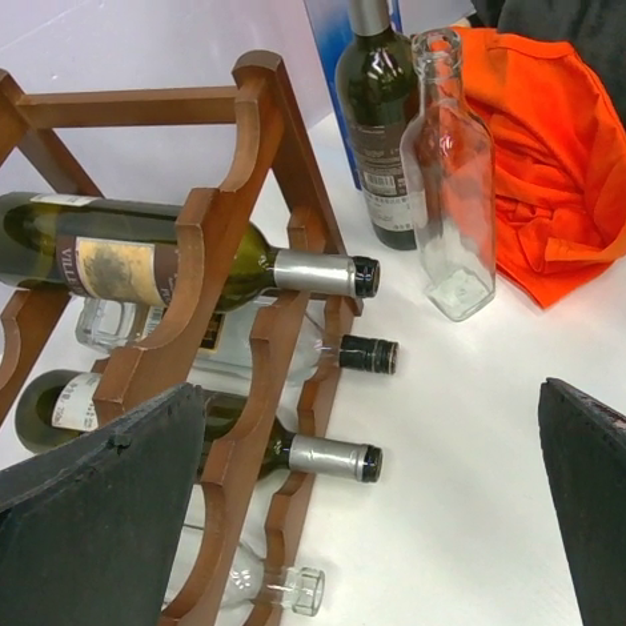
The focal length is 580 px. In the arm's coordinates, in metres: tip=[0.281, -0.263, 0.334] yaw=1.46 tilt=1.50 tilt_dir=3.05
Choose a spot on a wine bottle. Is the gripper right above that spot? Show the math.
Wine bottle: at (55, 416)
Where the gripper would land: (458, 605)
Offset right in the picture ≈ -0.292 m
Offset up in the picture ≈ 0.126 m
Picture right, in the arm's axes = (cos(yaw), sin(yaw)) = (cos(1.46), sin(1.46)) = (0.111, 0.994)
Picture up, in the arm's axes = (-sin(yaw), cos(yaw)) = (-0.994, 0.111)
Move = offset right * picture right + offset up * picture up = -0.292 * (0.111, 0.994) + 0.126 * (-0.994, 0.111) = (-0.158, -0.276) m
Goal = tip + move = (0.281, -0.263) + (-0.158, -0.276) = (0.123, -0.539) m
Length of the move = sqrt((-0.158)^2 + (-0.276)^2) = 0.318 m
Lined up (within 0.02 m)? 0.318 >= 0.02, so no
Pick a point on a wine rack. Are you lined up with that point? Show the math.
Wine rack: at (12, 119)
Where the gripper would land: (458, 605)
Offset right in the picture ≈ -0.272 m
Offset up in the picture ≈ 0.281 m
Picture right, in the arm's axes = (cos(yaw), sin(yaw)) = (cos(1.46), sin(1.46)) = (0.111, 0.994)
Picture up, in the arm's axes = (-sin(yaw), cos(yaw)) = (-0.994, 0.111)
Move = offset right * picture right + offset up * picture up = -0.272 * (0.111, 0.994) + 0.281 * (-0.994, 0.111) = (-0.310, -0.239) m
Goal = tip + move = (0.281, -0.263) + (-0.310, -0.239) = (-0.029, -0.502) m
Length of the move = sqrt((-0.310)^2 + (-0.239)^2) = 0.391 m
Lined up (within 0.02 m)? 0.391 >= 0.02, so no
